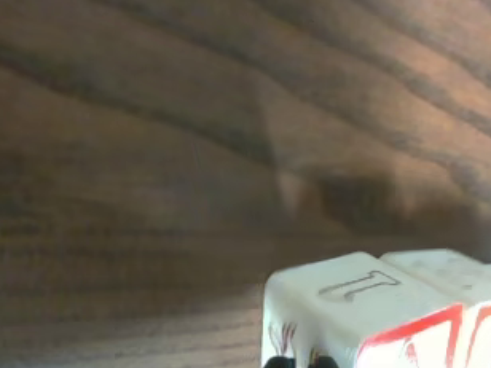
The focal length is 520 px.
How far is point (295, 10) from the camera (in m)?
0.098
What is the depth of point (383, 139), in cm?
12.2
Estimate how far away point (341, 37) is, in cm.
10.6
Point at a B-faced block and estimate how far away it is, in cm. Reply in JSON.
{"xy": [351, 311], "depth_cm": 9.8}
